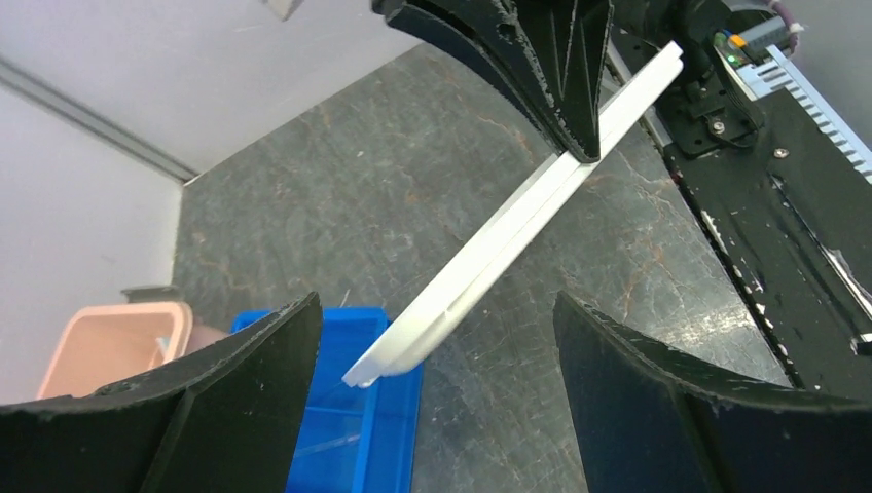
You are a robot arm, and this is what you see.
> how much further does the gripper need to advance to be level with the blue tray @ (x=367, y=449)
roughly 20 millimetres
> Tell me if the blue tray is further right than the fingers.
no
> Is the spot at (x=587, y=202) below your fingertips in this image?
no
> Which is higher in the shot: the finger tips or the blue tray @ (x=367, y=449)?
the finger tips
